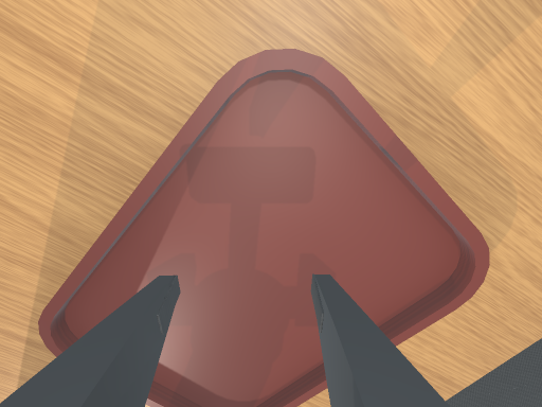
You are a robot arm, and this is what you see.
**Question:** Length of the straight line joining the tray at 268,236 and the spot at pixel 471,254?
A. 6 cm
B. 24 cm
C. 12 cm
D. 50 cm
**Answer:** C.

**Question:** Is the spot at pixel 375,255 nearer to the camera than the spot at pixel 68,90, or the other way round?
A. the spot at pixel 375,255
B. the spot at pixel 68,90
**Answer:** B.

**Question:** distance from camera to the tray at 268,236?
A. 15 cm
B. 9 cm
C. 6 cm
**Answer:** A.

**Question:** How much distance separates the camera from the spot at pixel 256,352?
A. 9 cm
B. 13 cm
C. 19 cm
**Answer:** C.

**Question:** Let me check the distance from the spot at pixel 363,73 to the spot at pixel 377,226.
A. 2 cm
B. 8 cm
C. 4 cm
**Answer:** B.

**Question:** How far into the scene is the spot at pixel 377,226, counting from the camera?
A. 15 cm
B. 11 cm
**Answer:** A.

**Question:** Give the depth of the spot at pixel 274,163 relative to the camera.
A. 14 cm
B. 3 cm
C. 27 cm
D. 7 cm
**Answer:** A.

